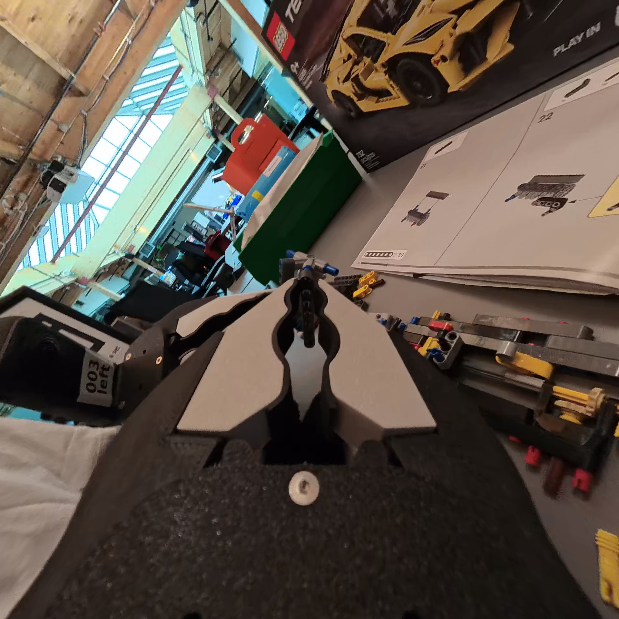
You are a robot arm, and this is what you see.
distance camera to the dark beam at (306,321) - 0.15m
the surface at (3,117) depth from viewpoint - 3.14m
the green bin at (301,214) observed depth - 0.48m
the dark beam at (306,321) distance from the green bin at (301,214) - 0.38m
